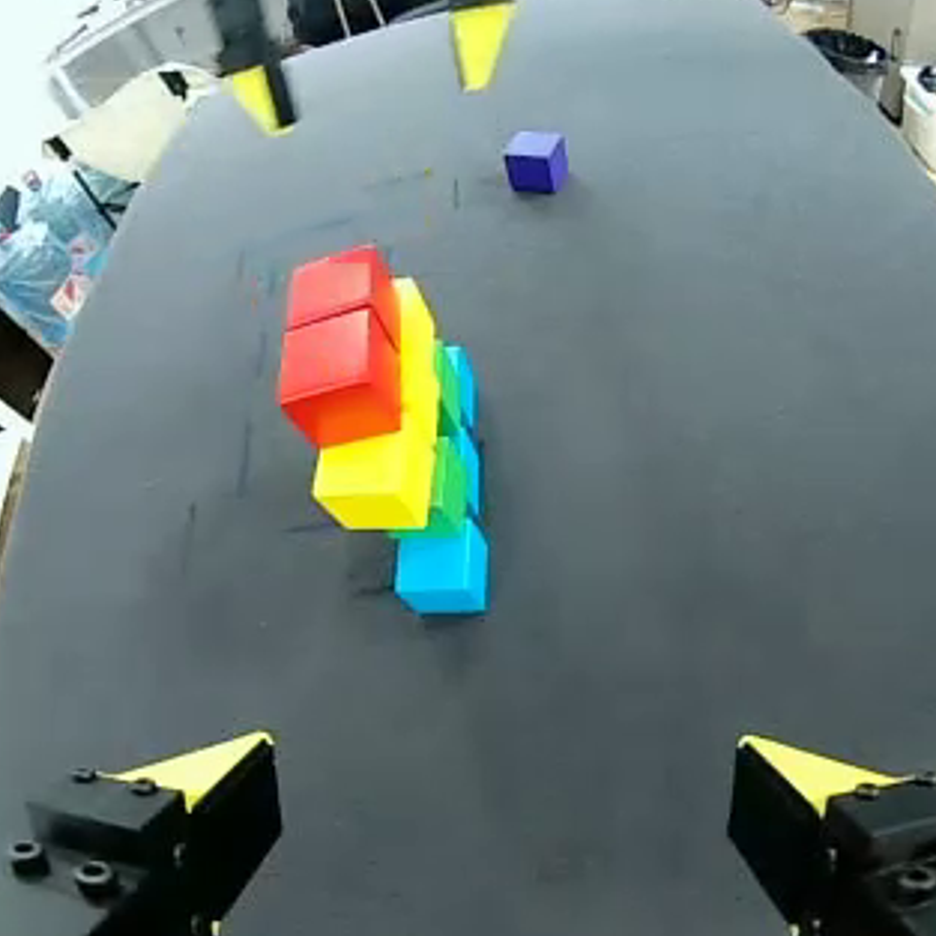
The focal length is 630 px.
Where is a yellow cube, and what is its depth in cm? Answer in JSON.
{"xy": [375, 479], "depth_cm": 19.5}
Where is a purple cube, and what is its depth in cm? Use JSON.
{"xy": [536, 156], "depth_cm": 34.2}
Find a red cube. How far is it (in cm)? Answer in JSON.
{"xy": [336, 360], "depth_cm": 18.0}
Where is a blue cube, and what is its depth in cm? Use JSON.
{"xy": [444, 569], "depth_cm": 24.0}
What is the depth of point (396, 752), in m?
0.24
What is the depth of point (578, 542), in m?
0.27
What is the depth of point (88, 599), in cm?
31.0
